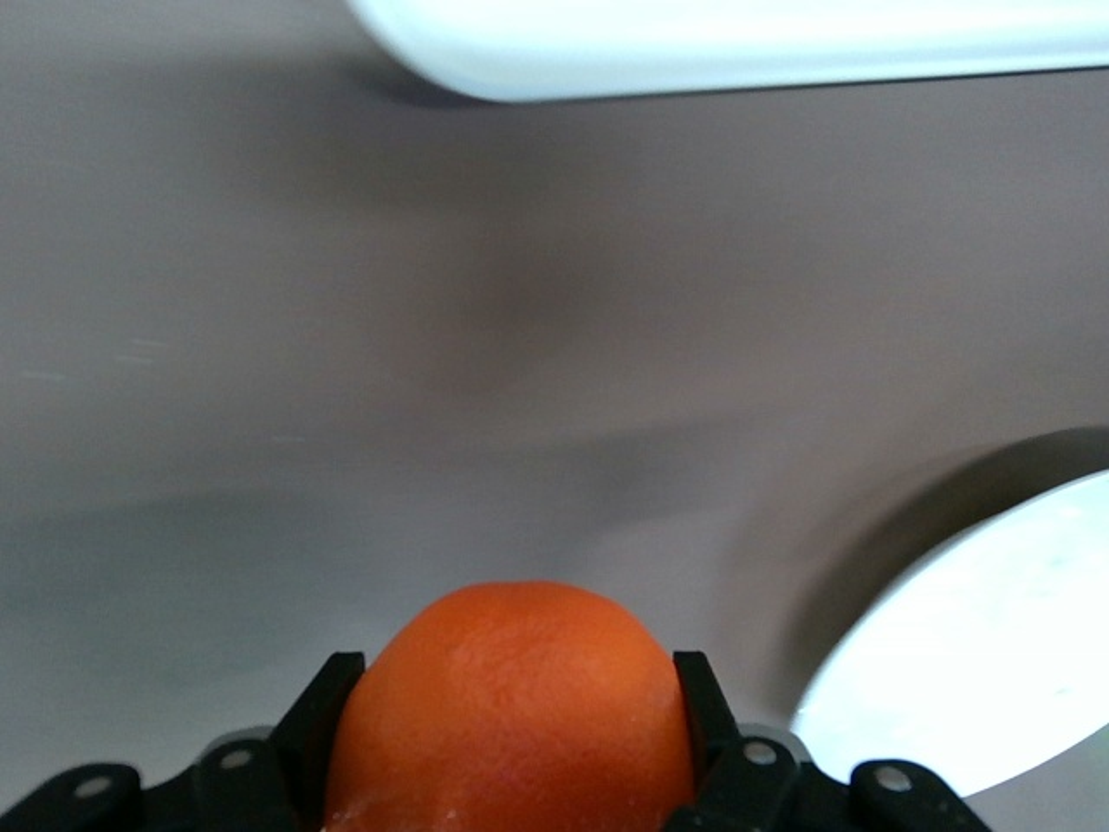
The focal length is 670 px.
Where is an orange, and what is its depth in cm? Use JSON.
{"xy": [522, 709], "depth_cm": 11.5}
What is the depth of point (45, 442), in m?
0.172
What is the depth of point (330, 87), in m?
0.148
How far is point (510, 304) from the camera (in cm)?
18.5
